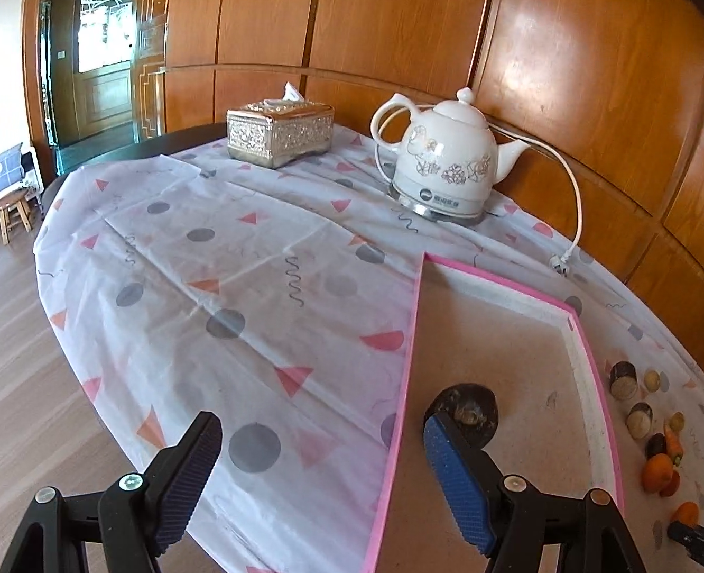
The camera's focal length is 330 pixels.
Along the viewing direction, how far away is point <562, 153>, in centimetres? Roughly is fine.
Depth: 43 centimetres.
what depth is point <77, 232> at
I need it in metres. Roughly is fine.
Looks like 0.30 metres.
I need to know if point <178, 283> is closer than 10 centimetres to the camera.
no
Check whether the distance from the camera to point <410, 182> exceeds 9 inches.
yes
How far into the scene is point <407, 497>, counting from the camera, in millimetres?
That's 156 millimetres.
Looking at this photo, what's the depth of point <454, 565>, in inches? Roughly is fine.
It's 5 inches away.
